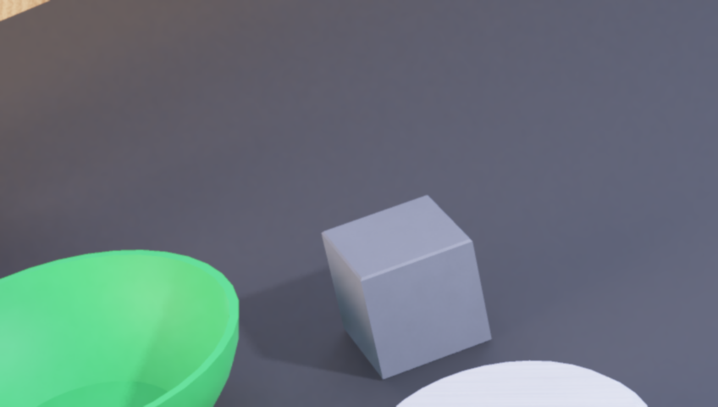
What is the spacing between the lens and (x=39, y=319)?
0.705 meters

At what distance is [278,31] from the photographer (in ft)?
3.125

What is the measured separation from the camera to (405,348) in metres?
0.670

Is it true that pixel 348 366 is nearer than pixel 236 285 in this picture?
Yes

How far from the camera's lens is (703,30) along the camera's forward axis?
2.830 feet

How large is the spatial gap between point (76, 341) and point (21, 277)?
0.094 feet

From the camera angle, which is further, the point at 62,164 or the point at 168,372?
the point at 62,164

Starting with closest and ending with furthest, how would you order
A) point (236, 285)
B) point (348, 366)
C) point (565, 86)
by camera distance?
point (348, 366) → point (236, 285) → point (565, 86)

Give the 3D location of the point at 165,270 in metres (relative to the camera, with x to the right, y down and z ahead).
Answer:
(-0.065, 0.022, 0.694)

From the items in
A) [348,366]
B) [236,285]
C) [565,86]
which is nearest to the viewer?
[348,366]

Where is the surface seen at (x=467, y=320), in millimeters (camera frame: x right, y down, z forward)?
(36, 39, 675)

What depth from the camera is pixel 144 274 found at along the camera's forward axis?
2.295ft

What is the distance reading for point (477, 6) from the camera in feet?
3.060

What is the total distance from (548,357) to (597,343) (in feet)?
0.055

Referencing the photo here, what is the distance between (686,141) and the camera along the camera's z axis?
2.553 ft

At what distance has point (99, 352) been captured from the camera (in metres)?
0.703

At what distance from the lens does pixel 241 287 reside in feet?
2.448

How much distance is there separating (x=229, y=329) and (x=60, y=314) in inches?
3.50

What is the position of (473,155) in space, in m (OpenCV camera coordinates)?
(0.045, -0.019, 0.802)

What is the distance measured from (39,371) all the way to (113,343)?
0.088ft

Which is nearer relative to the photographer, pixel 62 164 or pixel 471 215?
pixel 471 215

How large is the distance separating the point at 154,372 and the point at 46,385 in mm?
38

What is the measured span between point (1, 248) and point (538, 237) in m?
0.220
